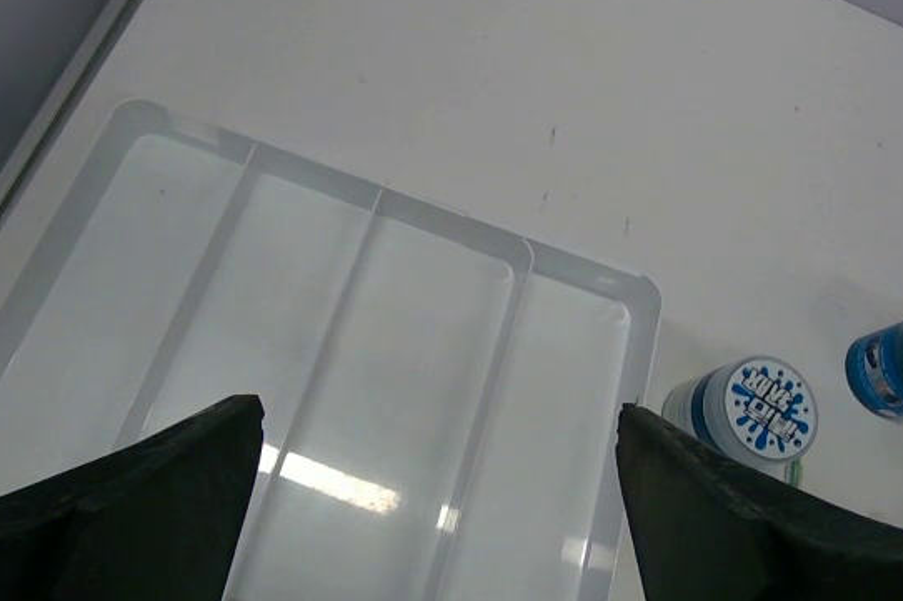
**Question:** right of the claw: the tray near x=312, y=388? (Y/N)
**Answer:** N

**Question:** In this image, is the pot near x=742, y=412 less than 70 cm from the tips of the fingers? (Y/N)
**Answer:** Y

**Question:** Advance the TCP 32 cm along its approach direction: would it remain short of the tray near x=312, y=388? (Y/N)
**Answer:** N

